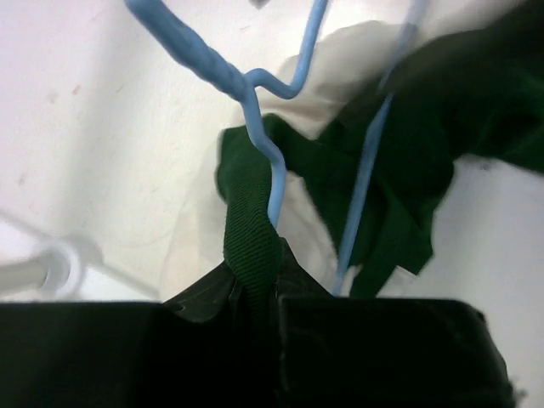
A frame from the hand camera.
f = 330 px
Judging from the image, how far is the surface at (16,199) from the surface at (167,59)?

21.2 cm

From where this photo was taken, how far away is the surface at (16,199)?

33.6 cm

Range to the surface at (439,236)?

26.5 cm

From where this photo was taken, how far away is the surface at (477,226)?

26.0 cm

